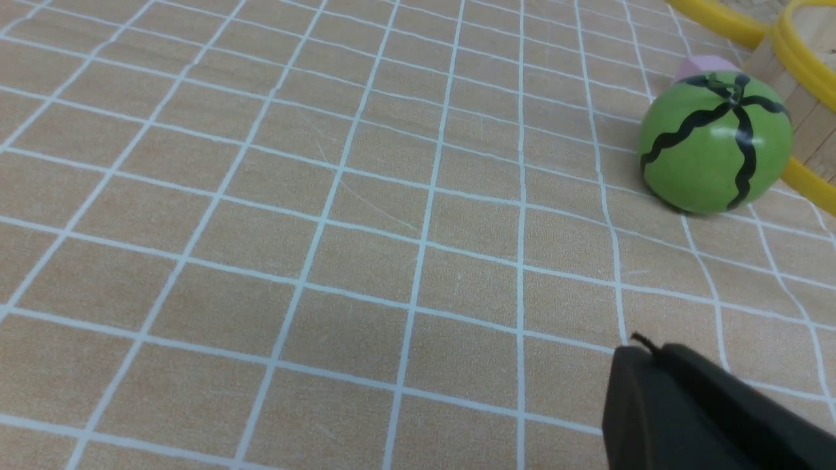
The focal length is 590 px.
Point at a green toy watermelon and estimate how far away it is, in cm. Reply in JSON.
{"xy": [715, 141], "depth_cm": 29.0}
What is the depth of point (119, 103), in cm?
29.4
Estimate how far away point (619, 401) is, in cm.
10.7
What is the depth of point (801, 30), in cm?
46.7
